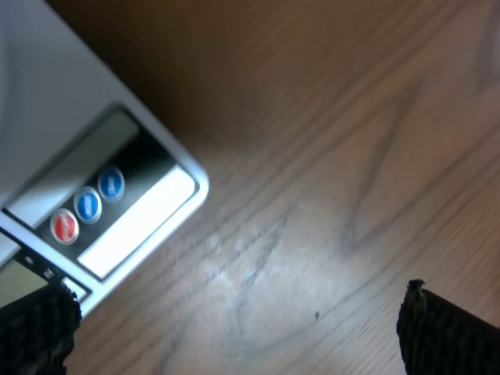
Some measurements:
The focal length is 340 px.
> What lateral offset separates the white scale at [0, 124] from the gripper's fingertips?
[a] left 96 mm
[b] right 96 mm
a
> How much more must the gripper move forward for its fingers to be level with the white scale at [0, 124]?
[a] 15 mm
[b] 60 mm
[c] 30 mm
b
